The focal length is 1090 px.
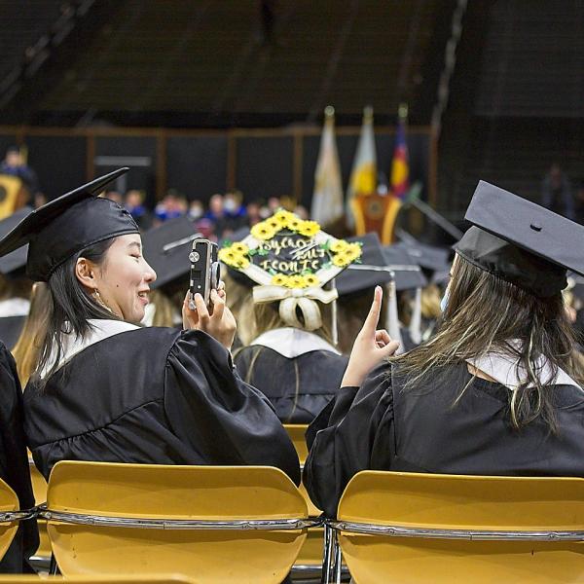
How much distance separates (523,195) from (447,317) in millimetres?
16253

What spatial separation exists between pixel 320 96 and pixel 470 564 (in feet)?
64.2

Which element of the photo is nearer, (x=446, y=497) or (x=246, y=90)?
(x=446, y=497)

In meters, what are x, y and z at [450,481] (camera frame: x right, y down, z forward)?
(0.32, 0.39, 2.22)

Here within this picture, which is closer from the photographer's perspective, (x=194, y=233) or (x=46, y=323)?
(x=46, y=323)

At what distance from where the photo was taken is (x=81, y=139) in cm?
1853

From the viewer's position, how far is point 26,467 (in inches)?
112

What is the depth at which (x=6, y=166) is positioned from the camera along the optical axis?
51.7 feet

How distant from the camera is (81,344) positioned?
2.82m

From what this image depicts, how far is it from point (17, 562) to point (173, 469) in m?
0.75

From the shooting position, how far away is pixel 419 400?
8.29 feet

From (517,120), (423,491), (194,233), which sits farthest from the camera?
(517,120)

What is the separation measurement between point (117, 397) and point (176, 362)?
0.18m

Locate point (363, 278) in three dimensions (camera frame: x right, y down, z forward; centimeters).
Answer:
(33, -6, 505)

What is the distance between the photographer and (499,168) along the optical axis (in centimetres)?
1927

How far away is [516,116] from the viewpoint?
799 inches

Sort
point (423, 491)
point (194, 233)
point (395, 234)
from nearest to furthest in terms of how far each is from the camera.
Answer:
1. point (423, 491)
2. point (194, 233)
3. point (395, 234)

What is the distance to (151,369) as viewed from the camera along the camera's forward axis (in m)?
2.70

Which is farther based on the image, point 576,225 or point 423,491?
point 576,225

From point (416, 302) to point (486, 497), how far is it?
3878 millimetres

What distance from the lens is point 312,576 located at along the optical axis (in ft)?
11.7

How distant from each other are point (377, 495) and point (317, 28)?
22.3 m

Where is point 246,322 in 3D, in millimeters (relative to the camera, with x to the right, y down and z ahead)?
(-185, 125, 4430)
